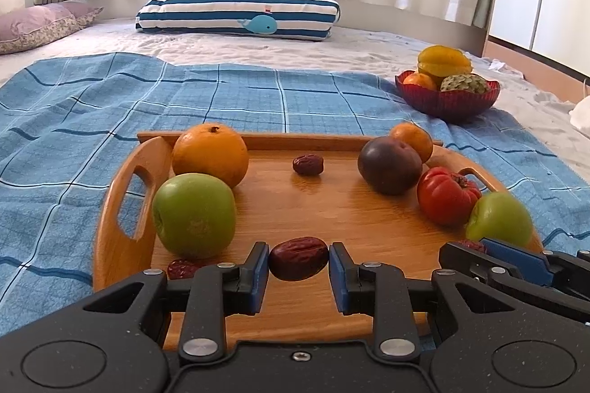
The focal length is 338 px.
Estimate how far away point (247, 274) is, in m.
0.103
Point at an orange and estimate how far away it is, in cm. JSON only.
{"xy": [210, 154], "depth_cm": 26.5}
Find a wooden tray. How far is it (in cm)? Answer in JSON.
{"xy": [325, 209], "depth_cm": 29.6}
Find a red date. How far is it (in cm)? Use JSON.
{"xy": [298, 264], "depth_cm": 14.5}
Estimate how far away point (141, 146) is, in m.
0.292
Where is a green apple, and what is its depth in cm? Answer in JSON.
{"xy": [193, 215], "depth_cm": 19.8}
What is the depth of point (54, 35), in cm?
100.0
